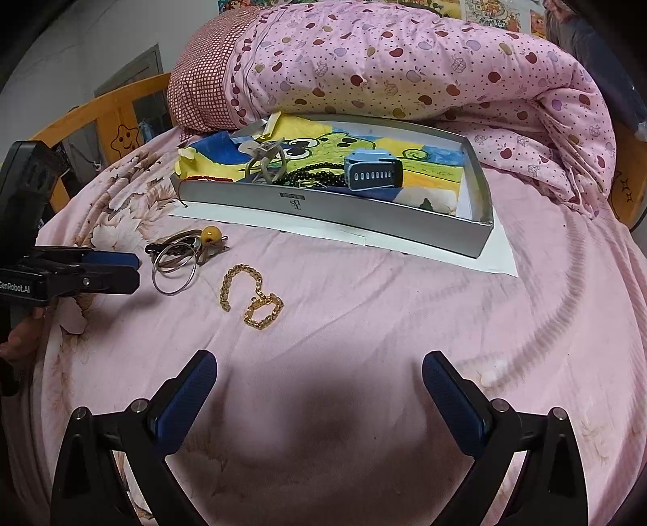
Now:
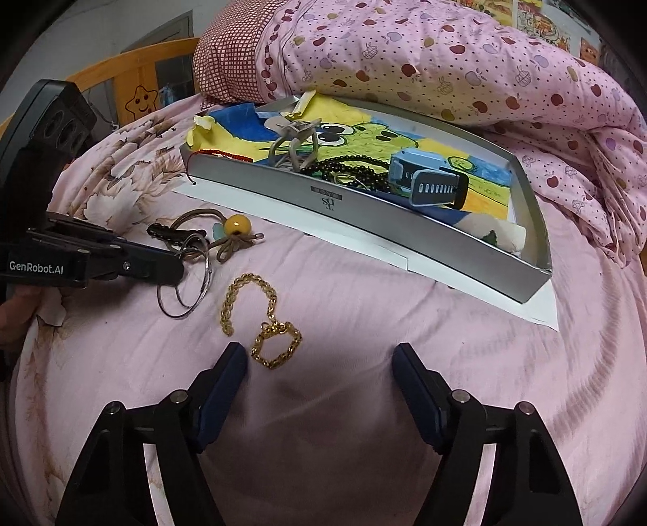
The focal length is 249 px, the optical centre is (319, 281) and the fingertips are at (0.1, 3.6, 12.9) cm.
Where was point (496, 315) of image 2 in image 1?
[449, 269]
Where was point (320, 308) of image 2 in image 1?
[295, 281]
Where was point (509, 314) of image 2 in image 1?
[464, 268]
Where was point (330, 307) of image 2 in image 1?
[302, 279]
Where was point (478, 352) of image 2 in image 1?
[432, 297]
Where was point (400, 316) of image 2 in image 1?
[359, 278]
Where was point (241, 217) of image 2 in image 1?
[213, 227]
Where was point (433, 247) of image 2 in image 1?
[384, 223]
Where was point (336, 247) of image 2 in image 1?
[305, 237]
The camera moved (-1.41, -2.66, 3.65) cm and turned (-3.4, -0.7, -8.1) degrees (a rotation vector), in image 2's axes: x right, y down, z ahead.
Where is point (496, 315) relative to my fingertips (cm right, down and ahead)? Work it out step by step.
In image 1: (449, 269)
Lens distortion: too large to triangulate
Depth by eye ≈ 12.9 cm
Right of the camera ≈ 11.4 cm
Down from the camera ≈ 2.2 cm
Offset = (right, down, depth) - fingertips = (11.4, 2.2, 12.9) - (0.1, 3.6, 12.9) = (11.3, -1.4, 0.0) cm
Between the fingers? no
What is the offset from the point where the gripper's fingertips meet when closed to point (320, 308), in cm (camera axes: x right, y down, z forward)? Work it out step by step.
In image 1: (295, 281)
Lens distortion: small
With the camera's turn undone = (295, 281) rotated by (3.4, 0.7, 8.1) degrees = (299, 263)
Shift in y = 263 - 308 = -45 px
Pixels from centre = 263 - 281 = -18 px
Depth = (focal length · move down - pixels from centre · move ahead) / shift = (249 · (-2.66) - (-18) · 3.65) / (-45) = (-662.34 - (-65.7)) / (-45) = -596.64 / (-45) = 13.3 cm
Right of the camera = (x - centre x) · depth / focal length = (320 - 319) · 13.3 / 249 = 0.1 cm
Down from the camera = (y - centre y) · depth / focal length = (308 - 281) · 13.3 / 249 = 1.4 cm
Offset = (right, down, depth) - fingertips = (0.1, 1.4, 13.3) - (0.1, 3.6, 12.9) = (0.0, -2.2, 0.4) cm
Between the fingers? no
